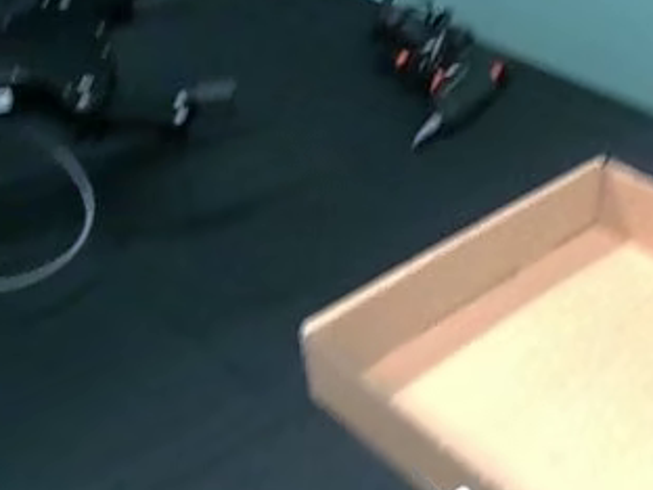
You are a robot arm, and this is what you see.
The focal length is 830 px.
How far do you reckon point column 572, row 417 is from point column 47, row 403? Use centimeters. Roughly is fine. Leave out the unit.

23

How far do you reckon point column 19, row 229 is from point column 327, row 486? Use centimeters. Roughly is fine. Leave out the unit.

26

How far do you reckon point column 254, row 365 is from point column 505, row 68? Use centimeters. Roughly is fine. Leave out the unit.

33

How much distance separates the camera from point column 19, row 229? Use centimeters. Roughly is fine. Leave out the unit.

49

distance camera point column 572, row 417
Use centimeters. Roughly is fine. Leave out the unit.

34

